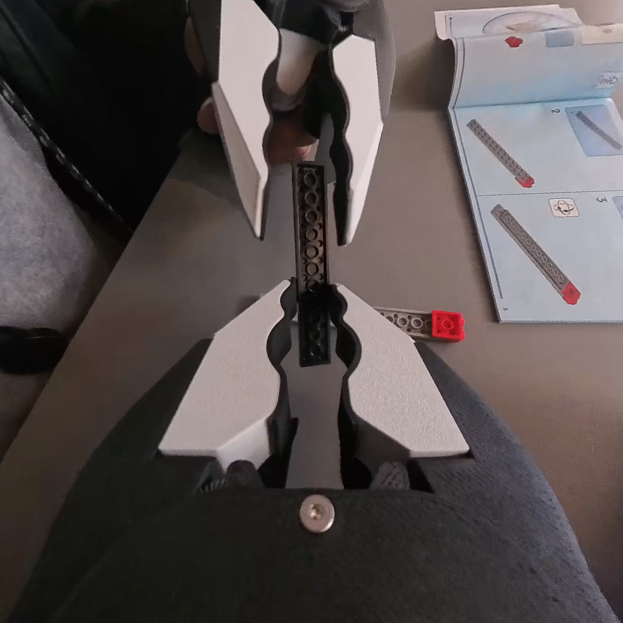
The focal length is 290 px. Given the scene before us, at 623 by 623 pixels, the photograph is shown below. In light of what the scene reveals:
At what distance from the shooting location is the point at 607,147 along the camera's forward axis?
0.704 ft

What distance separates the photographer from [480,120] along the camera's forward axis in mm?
239

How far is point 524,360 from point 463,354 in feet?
0.105

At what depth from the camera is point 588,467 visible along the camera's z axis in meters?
0.136

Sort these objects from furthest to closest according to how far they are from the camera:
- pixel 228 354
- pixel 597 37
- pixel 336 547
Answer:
pixel 597 37, pixel 228 354, pixel 336 547

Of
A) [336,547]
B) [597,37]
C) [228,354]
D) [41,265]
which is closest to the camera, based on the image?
[336,547]

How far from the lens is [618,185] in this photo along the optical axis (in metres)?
0.200

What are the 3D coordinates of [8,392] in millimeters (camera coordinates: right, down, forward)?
(-176, 47, 175)

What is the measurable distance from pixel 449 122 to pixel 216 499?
0.990 feet

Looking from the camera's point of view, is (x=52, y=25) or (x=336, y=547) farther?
(x=52, y=25)

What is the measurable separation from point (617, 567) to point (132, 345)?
263 mm

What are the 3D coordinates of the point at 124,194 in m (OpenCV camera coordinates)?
(-0.160, -0.100, 0.257)

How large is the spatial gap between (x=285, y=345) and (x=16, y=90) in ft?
0.815

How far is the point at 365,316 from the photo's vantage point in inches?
4.22

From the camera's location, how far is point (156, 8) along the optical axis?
21.5 cm

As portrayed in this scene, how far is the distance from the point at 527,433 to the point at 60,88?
0.357 m

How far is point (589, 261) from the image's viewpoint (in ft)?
0.584

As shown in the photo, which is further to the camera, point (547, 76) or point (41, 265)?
point (547, 76)

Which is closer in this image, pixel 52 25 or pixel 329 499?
pixel 329 499

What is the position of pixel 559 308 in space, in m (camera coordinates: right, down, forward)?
(0.144, -0.002, 0.168)

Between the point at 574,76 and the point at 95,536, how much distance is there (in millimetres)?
366

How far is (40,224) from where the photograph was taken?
19.0 cm

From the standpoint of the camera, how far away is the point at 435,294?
0.181 metres
